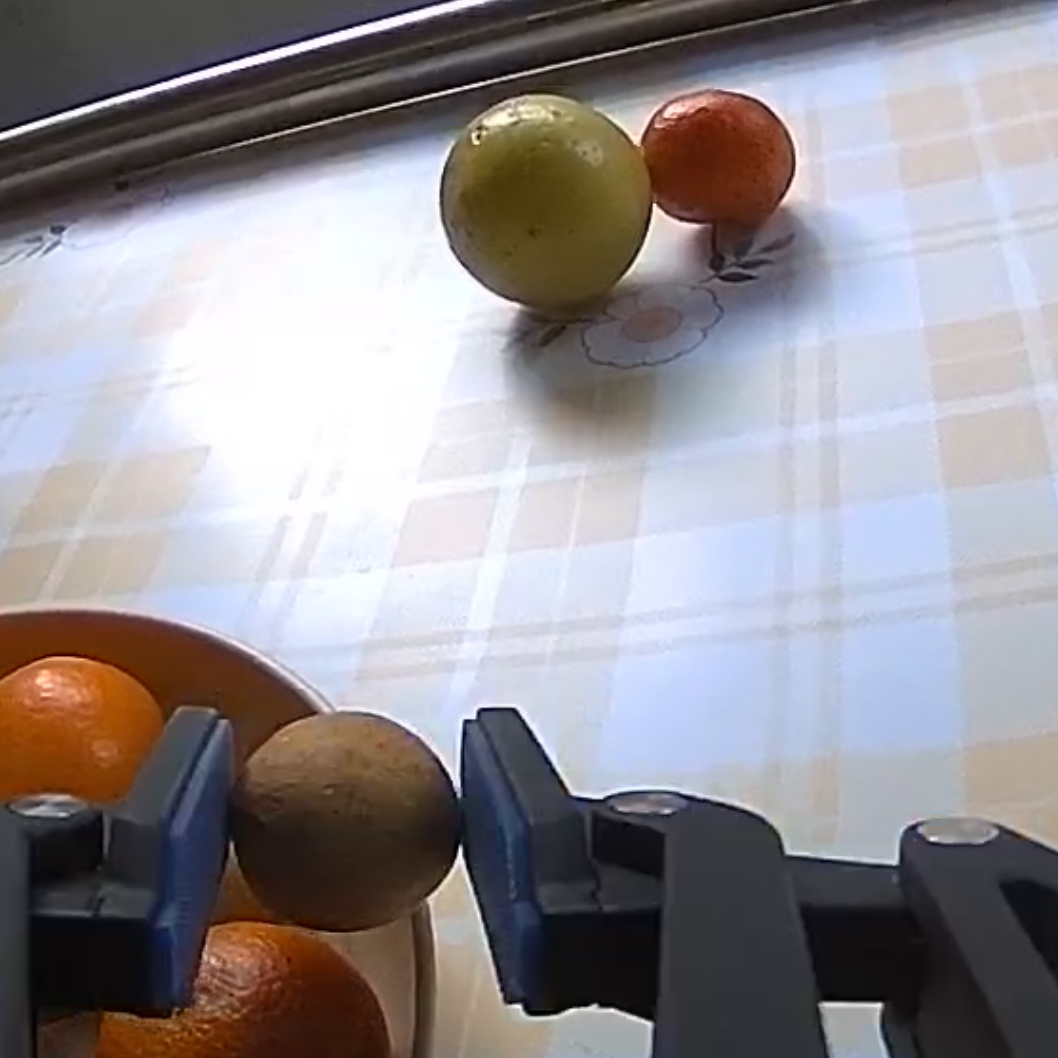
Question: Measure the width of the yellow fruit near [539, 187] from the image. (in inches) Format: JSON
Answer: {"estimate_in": 1.8}

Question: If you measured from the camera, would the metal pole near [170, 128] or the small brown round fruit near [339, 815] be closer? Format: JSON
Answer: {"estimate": "small brown round fruit"}

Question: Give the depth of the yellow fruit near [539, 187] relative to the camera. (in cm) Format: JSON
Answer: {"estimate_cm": 29.7}

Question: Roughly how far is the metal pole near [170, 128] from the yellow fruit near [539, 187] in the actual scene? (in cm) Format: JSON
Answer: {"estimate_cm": 21.8}

